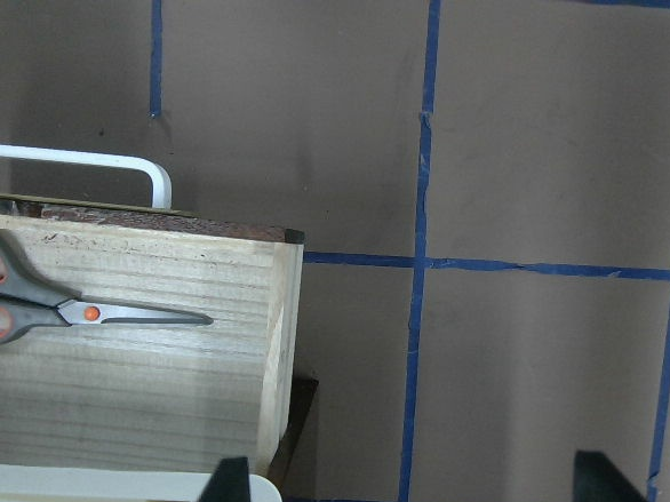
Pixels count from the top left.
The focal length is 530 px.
How far are the gripper fingertips from the scissors at <31, 302>?
(A) 69.1 cm (B) 146.5 cm (C) 32.6 cm
(C) 32.6 cm
